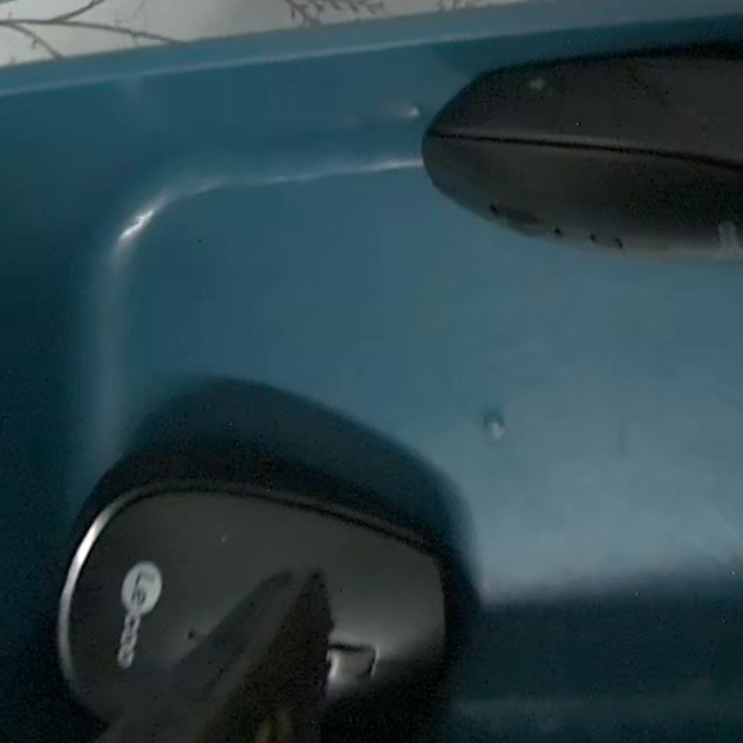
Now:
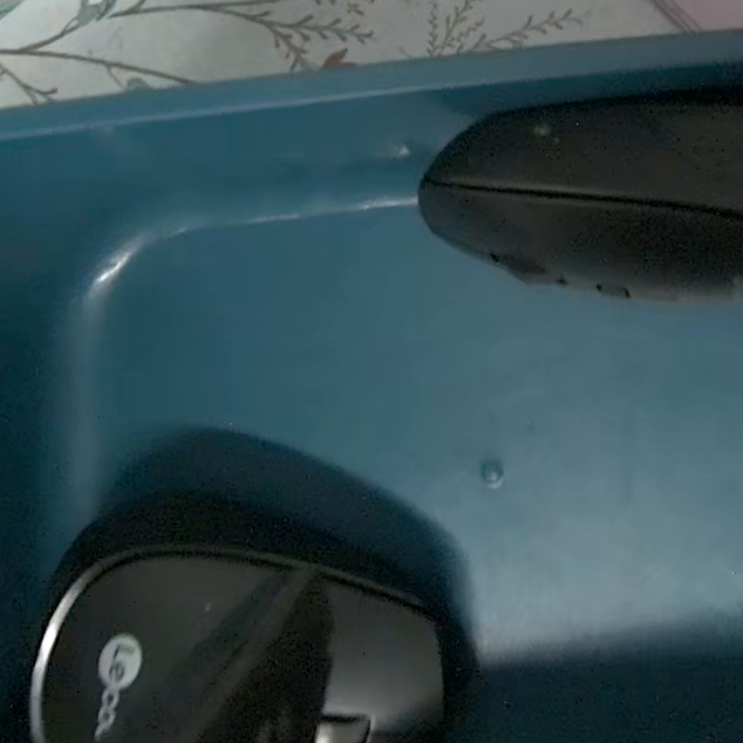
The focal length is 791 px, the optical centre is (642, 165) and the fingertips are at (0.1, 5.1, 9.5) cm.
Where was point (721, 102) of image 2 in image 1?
[708, 56]
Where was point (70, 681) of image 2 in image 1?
[96, 602]
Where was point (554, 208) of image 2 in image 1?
[549, 158]
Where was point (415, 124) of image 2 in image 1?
[420, 84]
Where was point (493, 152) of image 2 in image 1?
[491, 105]
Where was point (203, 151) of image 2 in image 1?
[221, 108]
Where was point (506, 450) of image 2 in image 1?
[506, 401]
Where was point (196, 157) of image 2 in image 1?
[215, 114]
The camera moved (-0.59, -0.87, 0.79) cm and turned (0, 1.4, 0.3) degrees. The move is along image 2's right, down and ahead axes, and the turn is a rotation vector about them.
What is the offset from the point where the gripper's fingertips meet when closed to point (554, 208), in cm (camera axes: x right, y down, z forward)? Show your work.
Match in image 1: (549, 158)
Lens distortion: small, but non-square pixels can throw off triangulation
Depth by eye ~ 14.6 cm
Right of the camera = (x - centre x) * depth / focal length = (554 - 642) * 14.6 / 791 = -1.6 cm
Down from the camera = (y - centre y) * depth / focal length = (208 - 165) * 14.6 / 791 = 0.8 cm
Offset = (right, down, depth) - fingertips = (-1.6, 0.8, 14.6) - (0.1, 5.1, 9.5) = (-1.7, -4.3, 5.1) cm
If I closed now, would that point be between the fingertips? no
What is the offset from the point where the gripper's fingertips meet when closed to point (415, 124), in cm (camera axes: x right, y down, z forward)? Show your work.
Match in image 1: (420, 84)
Lens distortion: small
With the camera's turn undone = (420, 84) rotated by (0, -1.4, -0.3) degrees = (399, 85)
Disparity in y = 85 - 124 = -39 px
Pixels from centre = 85 - 165 = -80 px
Depth = (focal length * move down - pixels from centre * move ahead) / disparity = (791 * (-0.87) - (-80) * 0.79) / (-39) = (-688.17 - (-63.2)) / (-39) = -624.97 / (-39) = 16.0 cm
Right of the camera = (x - centre x) * depth / focal length = (415 - 642) * 16.0 / 791 = -4.6 cm
Down from the camera = (y - centre y) * depth / focal length = (124 - 165) * 16.0 / 791 = -0.8 cm
Offset = (right, down, depth) - fingertips = (-4.6, -0.8, 16.0) - (0.1, 5.1, 9.5) = (-4.7, -5.9, 6.5) cm
If I closed now, would that point be between the fingertips? no
